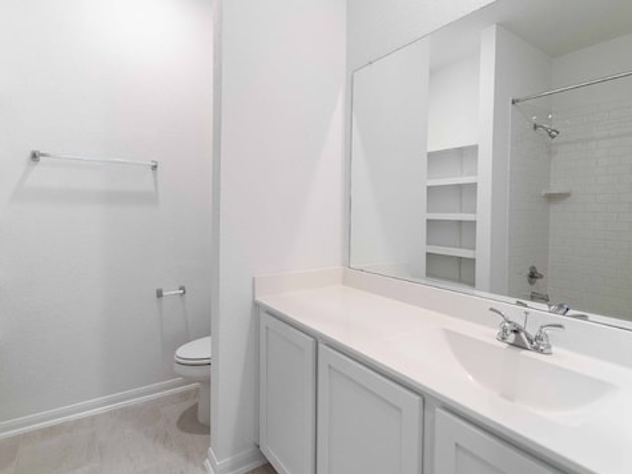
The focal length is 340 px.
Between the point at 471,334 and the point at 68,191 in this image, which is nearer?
the point at 471,334

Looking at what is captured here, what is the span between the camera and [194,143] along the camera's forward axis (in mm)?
2248

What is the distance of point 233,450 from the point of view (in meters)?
1.51

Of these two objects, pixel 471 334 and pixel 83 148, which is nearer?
pixel 471 334

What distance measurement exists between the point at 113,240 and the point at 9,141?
706 mm

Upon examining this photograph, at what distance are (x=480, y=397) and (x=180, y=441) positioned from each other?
162 cm

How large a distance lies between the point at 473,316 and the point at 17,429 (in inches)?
91.5

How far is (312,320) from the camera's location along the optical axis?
1.23 meters

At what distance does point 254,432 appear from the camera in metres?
1.56

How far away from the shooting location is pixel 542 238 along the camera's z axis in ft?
3.77

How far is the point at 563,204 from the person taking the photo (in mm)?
1087

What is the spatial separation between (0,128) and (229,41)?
4.24 feet

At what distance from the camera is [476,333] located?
113 centimetres

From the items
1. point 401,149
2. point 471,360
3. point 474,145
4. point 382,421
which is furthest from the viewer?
point 401,149

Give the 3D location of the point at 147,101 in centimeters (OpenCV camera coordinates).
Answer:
(-106, -85, 207)

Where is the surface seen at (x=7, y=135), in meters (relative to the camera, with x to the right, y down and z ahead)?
(-1.60, -0.53, 1.68)

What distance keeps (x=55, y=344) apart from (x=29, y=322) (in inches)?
7.0

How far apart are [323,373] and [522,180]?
0.94 meters

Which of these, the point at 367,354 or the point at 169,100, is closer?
the point at 367,354

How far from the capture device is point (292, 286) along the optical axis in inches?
65.3

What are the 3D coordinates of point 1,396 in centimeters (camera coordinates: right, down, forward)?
(-164, 83, 170)

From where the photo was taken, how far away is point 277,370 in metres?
1.38

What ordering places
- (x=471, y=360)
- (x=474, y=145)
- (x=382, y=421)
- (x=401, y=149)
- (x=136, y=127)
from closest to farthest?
(x=382, y=421), (x=471, y=360), (x=474, y=145), (x=401, y=149), (x=136, y=127)
